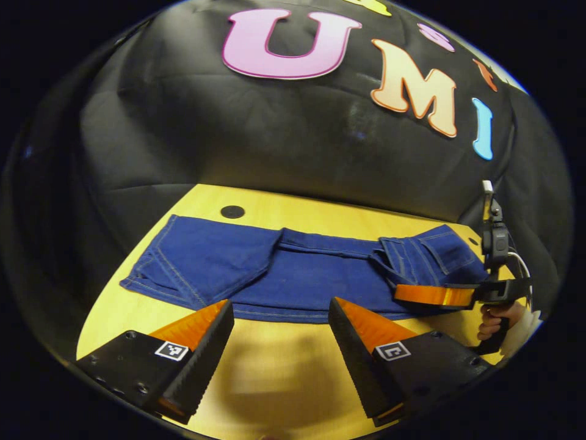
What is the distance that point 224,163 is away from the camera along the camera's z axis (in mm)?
460

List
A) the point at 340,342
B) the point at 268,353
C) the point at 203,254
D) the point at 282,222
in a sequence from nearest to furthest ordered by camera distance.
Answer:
the point at 340,342
the point at 268,353
the point at 203,254
the point at 282,222

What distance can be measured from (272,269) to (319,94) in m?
0.420

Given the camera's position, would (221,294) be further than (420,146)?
No

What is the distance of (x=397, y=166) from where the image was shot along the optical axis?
1.535 feet

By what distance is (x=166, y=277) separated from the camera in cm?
20.9

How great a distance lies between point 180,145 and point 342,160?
0.420 metres

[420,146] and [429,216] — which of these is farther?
[429,216]

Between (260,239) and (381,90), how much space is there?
475mm

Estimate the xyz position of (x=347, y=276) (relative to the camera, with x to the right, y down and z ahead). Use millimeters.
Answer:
(87, 100, 288)

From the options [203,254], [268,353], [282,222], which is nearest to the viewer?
[268,353]

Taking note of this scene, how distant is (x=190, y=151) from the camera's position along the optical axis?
1.398 ft

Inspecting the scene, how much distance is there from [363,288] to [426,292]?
104 mm

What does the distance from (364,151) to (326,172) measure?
117 millimetres

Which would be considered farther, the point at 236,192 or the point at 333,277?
the point at 236,192

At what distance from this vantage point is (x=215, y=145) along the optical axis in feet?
1.396

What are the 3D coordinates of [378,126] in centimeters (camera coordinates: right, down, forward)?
(21.3, -26.3, 39.9)

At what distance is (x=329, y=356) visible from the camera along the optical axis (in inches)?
6.74

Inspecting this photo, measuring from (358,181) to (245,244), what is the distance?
1.201 ft

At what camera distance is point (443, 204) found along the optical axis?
545 millimetres

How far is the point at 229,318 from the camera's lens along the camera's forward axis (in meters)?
0.121

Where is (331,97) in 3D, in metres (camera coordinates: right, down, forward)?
(0.091, -0.316, 0.357)

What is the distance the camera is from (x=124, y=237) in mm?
476
